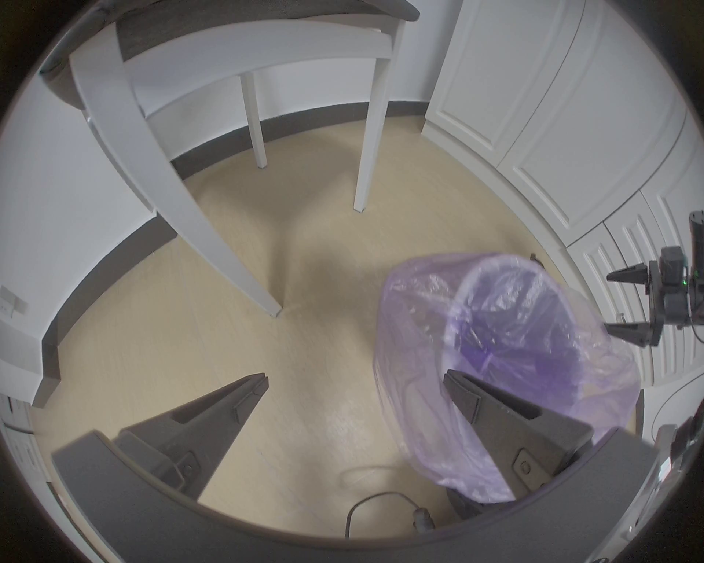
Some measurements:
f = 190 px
(1) Is pixel <464, 269> less than 0.34m out from the lens? (Y/N)
Solution: Y
(2) For this image, is pixel <321, 165> less than 0.2m away from the camera? (Y/N)
Solution: N
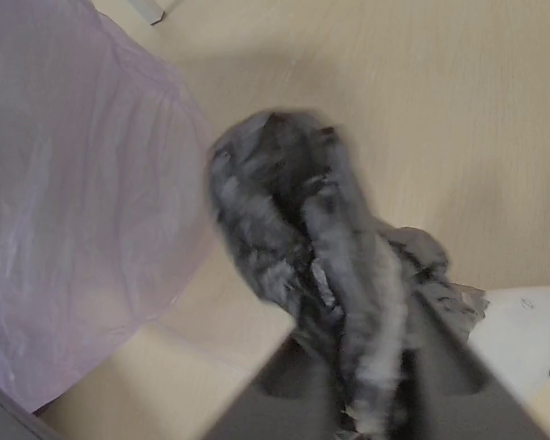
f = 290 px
(3) Is pixel <461, 38> less than 0.4m out from the lens? (Y/N)
Solution: Y
(4) For this image, is pixel <381, 167> less than 0.4m away from the camera? (Y/N)
Solution: Y
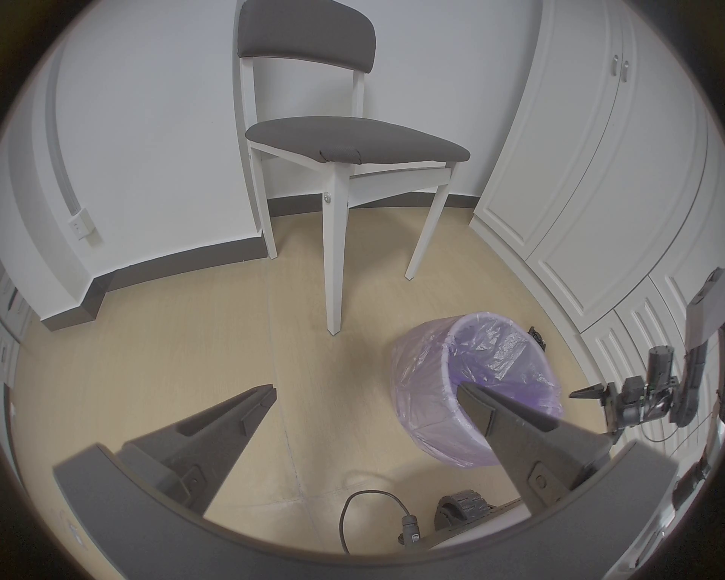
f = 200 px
(5) Is pixel <536, 356> less than 0.13m out from the lens? (Y/N)
Solution: N
(6) For this image, is pixel <497, 317> less than 0.4m away from the camera? (Y/N)
Solution: Y
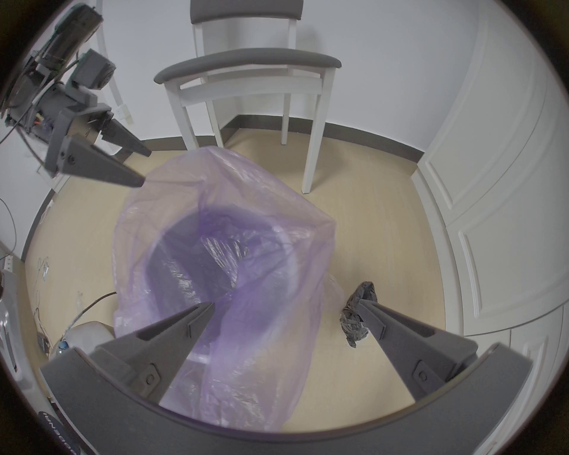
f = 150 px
(7) Is pixel <303, 124> less than 1.6m out from the lens? (Y/N)
Solution: Y
(8) For this image, is pixel <298, 100> less than 0.3m away from the camera? (Y/N)
Solution: N
